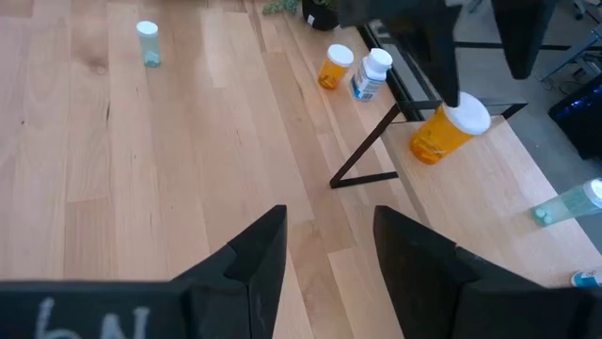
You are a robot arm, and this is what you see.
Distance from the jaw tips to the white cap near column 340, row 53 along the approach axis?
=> 44.2 centimetres
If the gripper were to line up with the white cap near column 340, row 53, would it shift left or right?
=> right
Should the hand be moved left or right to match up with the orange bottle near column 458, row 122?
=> right
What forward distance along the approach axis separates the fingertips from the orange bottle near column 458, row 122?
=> 16.8 centimetres
